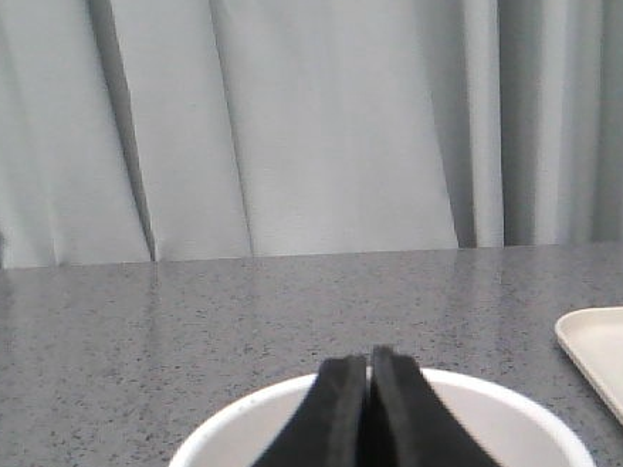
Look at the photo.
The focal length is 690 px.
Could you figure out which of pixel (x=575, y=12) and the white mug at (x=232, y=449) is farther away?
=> Pixel (x=575, y=12).
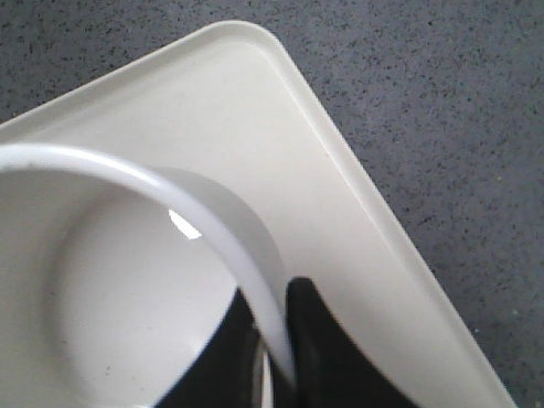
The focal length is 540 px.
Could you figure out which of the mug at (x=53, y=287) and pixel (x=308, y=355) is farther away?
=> The mug at (x=53, y=287).
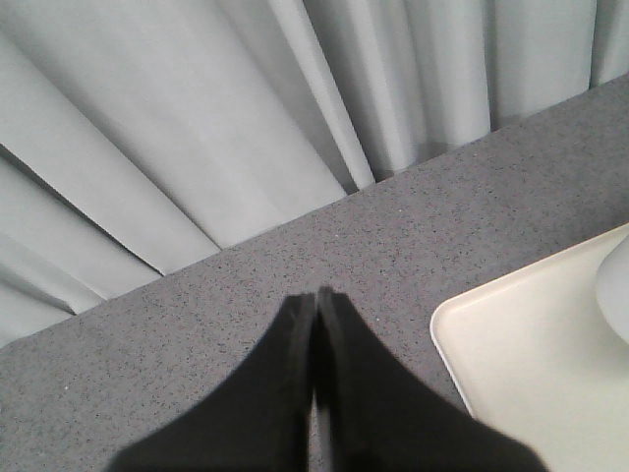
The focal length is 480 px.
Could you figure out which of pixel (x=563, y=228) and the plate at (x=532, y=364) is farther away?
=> Pixel (x=563, y=228).
